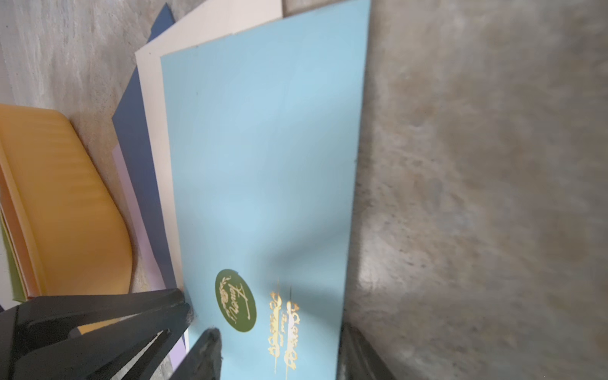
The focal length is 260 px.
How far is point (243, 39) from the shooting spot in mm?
102

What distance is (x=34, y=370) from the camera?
4.17 inches

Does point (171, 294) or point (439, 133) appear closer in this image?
point (439, 133)

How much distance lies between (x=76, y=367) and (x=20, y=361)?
24 mm

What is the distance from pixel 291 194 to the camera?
4.02 inches

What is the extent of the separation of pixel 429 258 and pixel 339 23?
0.071 meters

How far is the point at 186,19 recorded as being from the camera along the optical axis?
0.122m

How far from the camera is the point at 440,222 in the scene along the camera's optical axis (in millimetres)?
75

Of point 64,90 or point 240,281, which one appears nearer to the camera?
point 240,281

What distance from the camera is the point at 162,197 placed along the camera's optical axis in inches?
6.55

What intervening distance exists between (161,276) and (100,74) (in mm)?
164

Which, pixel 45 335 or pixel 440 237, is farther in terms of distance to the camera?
pixel 45 335

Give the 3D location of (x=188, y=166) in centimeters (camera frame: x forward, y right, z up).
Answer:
(14.1, -6.7, 1.3)

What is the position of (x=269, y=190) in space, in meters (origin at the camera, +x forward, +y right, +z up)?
(0.108, -0.016, 0.000)

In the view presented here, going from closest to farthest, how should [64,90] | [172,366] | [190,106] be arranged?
[190,106]
[172,366]
[64,90]

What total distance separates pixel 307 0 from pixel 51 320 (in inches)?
7.80

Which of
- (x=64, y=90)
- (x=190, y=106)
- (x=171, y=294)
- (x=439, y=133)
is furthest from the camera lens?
(x=64, y=90)

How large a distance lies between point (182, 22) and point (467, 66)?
0.418 ft

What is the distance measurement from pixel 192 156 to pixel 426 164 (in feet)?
0.378

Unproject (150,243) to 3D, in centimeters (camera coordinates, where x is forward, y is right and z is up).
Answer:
(19.4, -12.4, -4.0)

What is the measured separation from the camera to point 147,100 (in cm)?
15.7

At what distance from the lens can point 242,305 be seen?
5.31 inches

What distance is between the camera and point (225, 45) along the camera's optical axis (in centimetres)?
10.9
